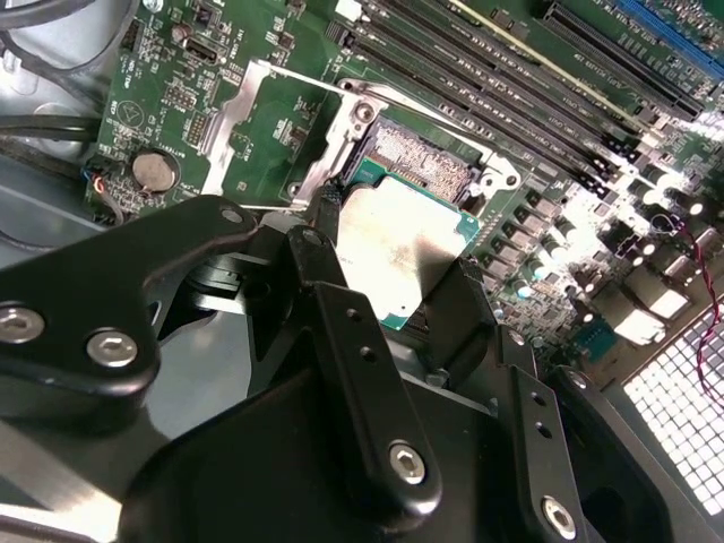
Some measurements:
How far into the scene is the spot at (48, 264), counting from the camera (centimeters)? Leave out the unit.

7.1

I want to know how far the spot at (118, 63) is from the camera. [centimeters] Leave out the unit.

19.8

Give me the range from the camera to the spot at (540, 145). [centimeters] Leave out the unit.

21.5

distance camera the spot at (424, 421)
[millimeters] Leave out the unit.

86

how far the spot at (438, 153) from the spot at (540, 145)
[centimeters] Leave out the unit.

4.9

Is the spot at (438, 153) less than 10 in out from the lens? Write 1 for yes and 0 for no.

1

